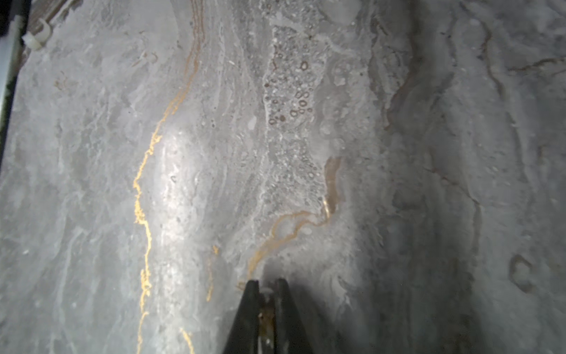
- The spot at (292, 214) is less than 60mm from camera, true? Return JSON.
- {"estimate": false}
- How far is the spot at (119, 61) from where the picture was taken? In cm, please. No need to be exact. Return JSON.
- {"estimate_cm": 12}
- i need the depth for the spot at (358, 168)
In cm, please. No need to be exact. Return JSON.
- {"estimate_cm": 12}
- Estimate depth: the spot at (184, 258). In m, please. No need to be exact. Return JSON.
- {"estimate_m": 0.11}
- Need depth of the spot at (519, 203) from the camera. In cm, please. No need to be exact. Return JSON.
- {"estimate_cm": 12}
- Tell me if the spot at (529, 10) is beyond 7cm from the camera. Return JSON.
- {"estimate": true}
